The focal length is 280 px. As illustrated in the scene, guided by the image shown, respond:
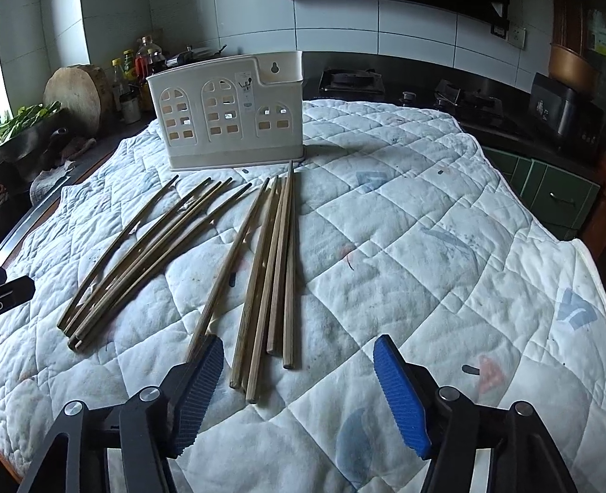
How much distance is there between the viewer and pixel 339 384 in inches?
5.78

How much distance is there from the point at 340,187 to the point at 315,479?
271 millimetres

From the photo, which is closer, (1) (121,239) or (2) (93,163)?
(1) (121,239)

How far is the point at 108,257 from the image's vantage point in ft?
0.756

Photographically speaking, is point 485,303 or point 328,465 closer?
point 328,465

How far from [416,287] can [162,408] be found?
0.609 feet

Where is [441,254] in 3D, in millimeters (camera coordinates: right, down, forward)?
(120, 6, 222)

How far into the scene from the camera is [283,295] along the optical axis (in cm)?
19.3

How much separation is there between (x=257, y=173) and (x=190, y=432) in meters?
0.306

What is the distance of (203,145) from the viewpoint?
330 mm

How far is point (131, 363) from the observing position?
154mm

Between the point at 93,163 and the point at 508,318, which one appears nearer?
the point at 508,318

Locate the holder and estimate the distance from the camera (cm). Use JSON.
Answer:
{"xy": [229, 113], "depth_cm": 30.3}

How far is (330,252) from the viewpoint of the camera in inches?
8.97

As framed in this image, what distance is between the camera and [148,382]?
5.66 inches

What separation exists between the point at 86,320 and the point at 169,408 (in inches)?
6.65

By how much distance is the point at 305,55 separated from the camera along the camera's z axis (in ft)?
3.098

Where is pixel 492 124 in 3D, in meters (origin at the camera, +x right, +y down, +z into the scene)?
(0.574, -0.382, 0.648)
